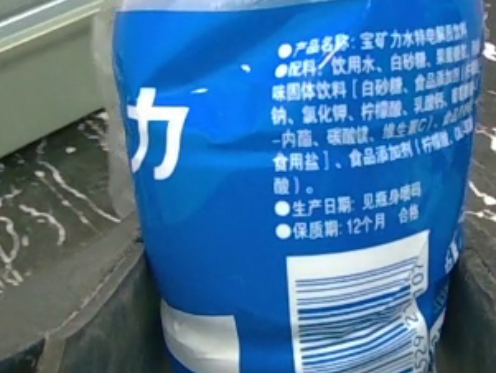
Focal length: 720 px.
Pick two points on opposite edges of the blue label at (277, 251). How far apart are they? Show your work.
Physical size ≈ 4.5 cm
Edges: (150, 262), (460, 236)
Apparent size = √((460 − 150)² + (262 − 236)²) = 311 px
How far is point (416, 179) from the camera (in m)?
0.095
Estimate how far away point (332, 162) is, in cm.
9.0
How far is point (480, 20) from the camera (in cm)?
10.3
